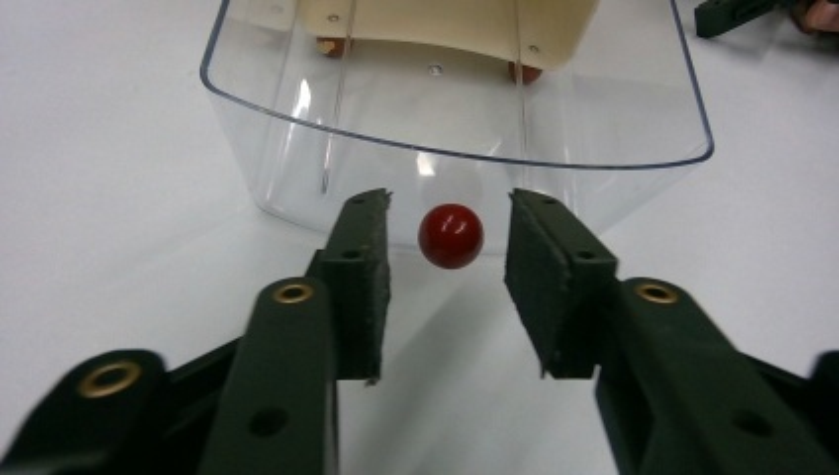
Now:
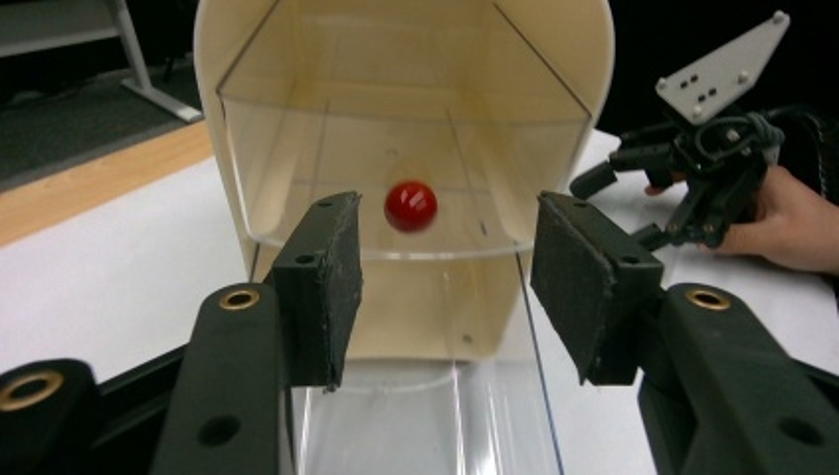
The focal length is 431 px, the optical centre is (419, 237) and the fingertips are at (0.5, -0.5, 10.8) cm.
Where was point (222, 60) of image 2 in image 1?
out of view
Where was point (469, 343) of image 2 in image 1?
[537, 52]
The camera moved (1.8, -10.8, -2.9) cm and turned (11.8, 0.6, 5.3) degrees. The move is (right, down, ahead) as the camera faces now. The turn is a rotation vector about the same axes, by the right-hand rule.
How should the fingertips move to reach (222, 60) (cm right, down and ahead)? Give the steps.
Same point in image 1: out of view, so can't triangulate
Estimated depth ~ 13.5 cm
Right of the camera = (x - centre x) * depth / focal length = (222 - 419) * 13.5 / 431 = -6.2 cm
Down from the camera = (y - centre y) * depth / focal length = (60 - 237) * 13.5 / 431 = -5.5 cm
Offset = (right, down, depth) - fingertips = (-6.2, -5.5, 13.5) - (0.5, -0.5, 10.8) = (-6.7, -5.0, 2.7) cm
Would the fingertips close on that exact spot? no
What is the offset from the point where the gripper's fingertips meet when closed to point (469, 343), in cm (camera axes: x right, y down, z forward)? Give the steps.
Same point in image 1: (537, 52)
Lens distortion: small
Without the rotation = (537, 52) rotated by (-11.8, -0.6, -5.3) degrees = (512, 141)
Disparity in y = 141 - 343 = -202 px
Pixels from centre = 141 - 237 = -96 px
Depth = (focal length * move down - pixels from centre * move ahead) / disparity = (431 * (-10.8) - (-96) * (-2.9)) / (-202) = (-4654.8 - 278.4) / (-202) = -4933.2 / (-202) = 24.4 cm
Right of the camera = (x - centre x) * depth / focal length = (469 - 419) * 24.4 / 431 = 2.8 cm
Down from the camera = (y - centre y) * depth / focal length = (343 - 237) * 24.4 / 431 = 6.0 cm
Offset = (right, down, depth) - fingertips = (2.8, 6.0, 24.4) - (0.5, -0.5, 10.8) = (2.3, 6.5, 13.6) cm
Would the fingertips close on that exact spot? no
